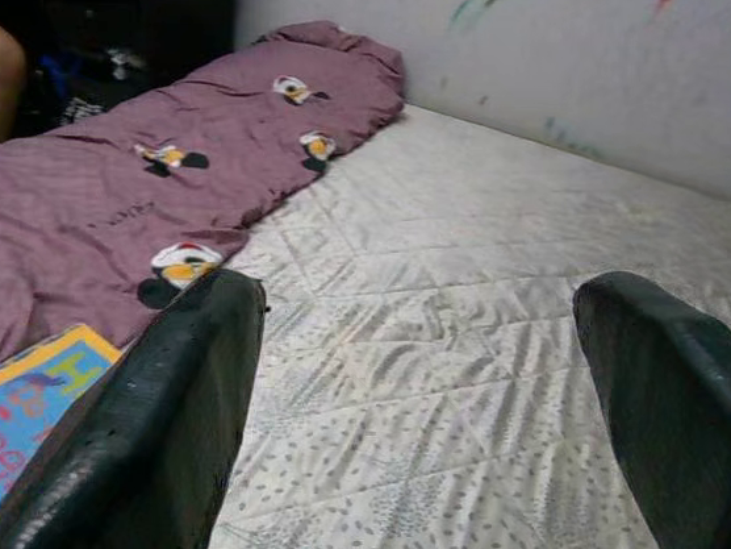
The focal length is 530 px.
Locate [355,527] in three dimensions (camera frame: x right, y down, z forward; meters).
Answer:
(-0.008, 0.220, 0.478)

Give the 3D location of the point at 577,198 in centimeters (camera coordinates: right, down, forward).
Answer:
(45.5, -16.3, 113.5)

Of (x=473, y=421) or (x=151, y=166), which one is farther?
(x=151, y=166)

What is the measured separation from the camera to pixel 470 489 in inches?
20.69

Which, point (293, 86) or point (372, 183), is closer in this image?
point (372, 183)

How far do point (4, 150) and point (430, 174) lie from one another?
75.7 cm

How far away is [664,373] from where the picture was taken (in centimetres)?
7.3

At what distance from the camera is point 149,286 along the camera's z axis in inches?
26.42

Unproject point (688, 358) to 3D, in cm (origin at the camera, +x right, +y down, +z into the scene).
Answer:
(4.1, 1.1, 6.8)

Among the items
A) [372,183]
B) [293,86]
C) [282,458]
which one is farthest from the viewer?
[293,86]

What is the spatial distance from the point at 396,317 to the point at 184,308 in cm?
64.7

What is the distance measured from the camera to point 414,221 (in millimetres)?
936

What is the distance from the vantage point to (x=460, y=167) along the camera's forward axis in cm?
116.4

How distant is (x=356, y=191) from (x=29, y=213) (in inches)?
20.21

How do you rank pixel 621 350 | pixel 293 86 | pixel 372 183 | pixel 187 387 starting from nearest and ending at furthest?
pixel 187 387, pixel 621 350, pixel 372 183, pixel 293 86

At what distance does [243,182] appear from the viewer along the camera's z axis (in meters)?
0.915

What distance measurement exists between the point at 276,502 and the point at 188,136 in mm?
751

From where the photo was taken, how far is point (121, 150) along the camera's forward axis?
0.949 meters

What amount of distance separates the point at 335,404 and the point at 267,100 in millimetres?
848

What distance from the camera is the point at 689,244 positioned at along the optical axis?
1.044 meters

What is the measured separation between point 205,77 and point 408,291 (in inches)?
31.90

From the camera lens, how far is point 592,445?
0.592 meters

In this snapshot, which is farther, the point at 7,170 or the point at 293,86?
the point at 293,86
